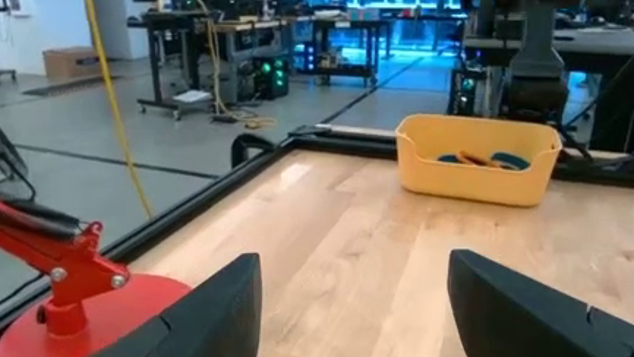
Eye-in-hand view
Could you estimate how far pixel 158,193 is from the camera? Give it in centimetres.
~279.5 centimetres

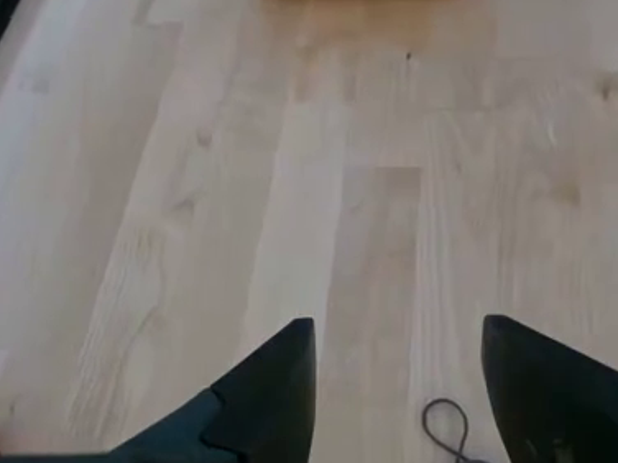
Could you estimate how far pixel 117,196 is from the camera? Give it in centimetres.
~35.8 centimetres

